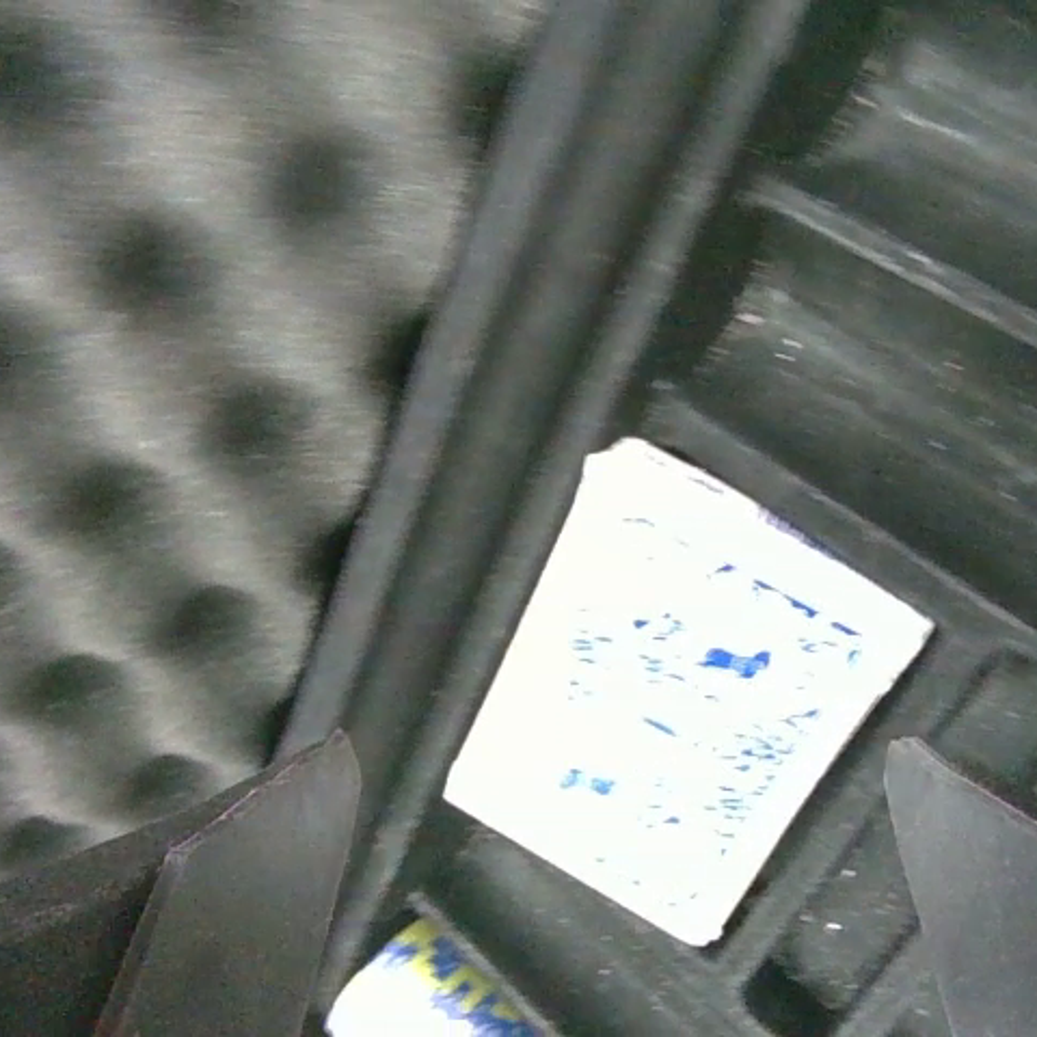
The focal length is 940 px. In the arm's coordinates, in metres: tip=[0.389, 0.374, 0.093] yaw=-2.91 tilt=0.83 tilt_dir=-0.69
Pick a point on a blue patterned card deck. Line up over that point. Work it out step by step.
Blue patterned card deck: pixel (705, 657)
Going straight down, the gripper lands at: (749, 693)
Gap right in the picture ≈ -0.009 m
Gap up in the picture ≈ 0.007 m
Picture right, in the arm's axes = (cos(yaw), sin(yaw)) = (cos(-2.91), sin(-2.91)) = (-0.973, -0.230)
Picture up, in the arm's axes = (-sin(yaw), cos(yaw)) = (0.230, -0.973)
Move = gap right × picture right + gap up × picture up = -0.009 × (-0.973, -0.230) + 0.007 × (0.230, -0.973) = (0.010, -0.005) m
Goal = tip + move = (0.389, 0.374) + (0.010, -0.005) = (0.399, 0.369) m
Distance to move = √(0.010² + (-0.005)²) = 0.011 m
Lined up before the move (within 0.02 m)? 0.011 < 0.02, so yes
